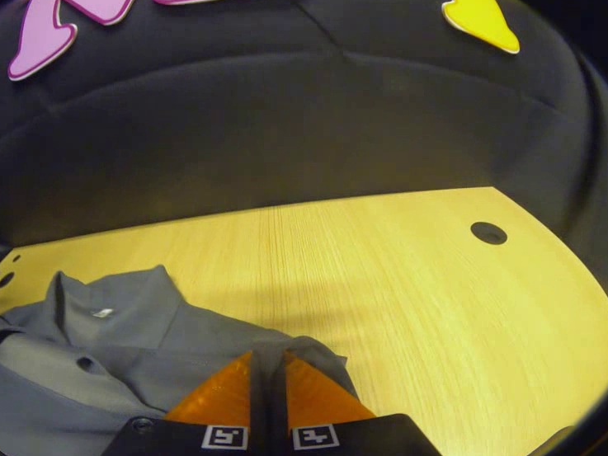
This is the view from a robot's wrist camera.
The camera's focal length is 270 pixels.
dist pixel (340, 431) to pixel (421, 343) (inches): 6.1
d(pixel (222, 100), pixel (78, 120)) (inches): 7.3
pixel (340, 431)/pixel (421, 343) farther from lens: pixel (421, 343)
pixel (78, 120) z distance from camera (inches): 8.2
